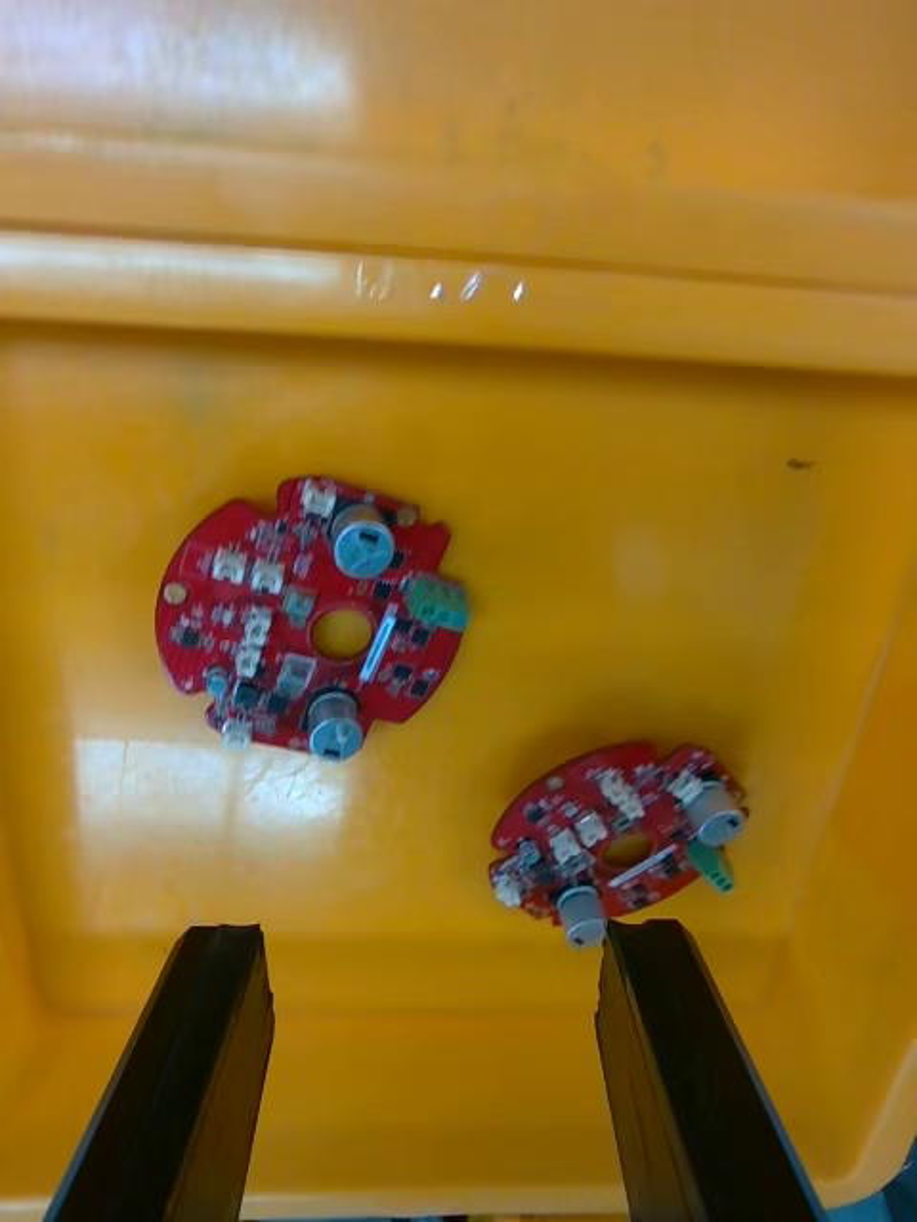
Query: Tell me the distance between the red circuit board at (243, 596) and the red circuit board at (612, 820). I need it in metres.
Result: 0.147
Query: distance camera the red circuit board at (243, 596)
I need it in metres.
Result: 0.217
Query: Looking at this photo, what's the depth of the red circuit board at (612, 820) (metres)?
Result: 0.261
